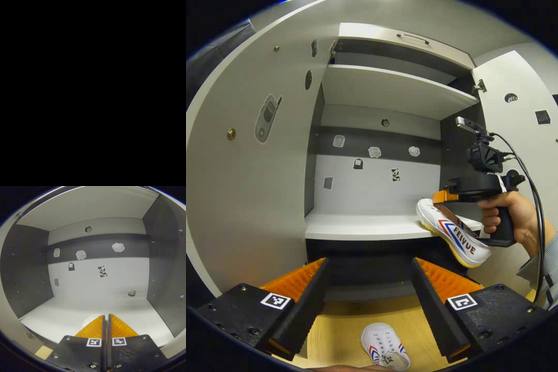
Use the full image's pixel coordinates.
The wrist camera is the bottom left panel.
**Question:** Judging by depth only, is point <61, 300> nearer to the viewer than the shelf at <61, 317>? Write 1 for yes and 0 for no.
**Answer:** 0

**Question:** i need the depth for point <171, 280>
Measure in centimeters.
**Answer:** 14.0 centimeters

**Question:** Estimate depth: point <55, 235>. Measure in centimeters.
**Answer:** 35.2 centimeters

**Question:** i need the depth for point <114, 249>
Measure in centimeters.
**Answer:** 30.7 centimeters

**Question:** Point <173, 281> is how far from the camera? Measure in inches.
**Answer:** 5.1 inches

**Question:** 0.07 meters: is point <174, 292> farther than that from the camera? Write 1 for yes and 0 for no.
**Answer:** 1

